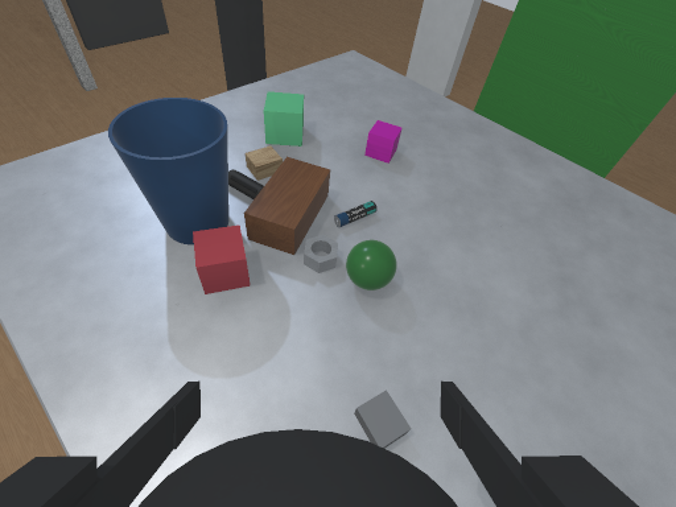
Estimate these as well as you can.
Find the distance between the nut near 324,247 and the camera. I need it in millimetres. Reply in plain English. The z-distance from the camera to the nut near 324,247 is 372 millimetres.
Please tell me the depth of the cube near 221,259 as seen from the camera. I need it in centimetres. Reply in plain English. Looking through the camera, the cube near 221,259 is about 30.8 centimetres away.
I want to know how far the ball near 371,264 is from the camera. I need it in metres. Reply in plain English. Relative to the camera, the ball near 371,264 sits at a depth of 0.318 metres.
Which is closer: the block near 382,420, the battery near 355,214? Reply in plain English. Between the battery near 355,214 and the block near 382,420, the nearer to the camera turns out to be the block.
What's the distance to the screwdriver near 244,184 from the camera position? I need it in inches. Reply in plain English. From the viewpoint of this photo, the screwdriver near 244,184 is 15.9 inches away.
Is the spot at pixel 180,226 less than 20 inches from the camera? Yep.
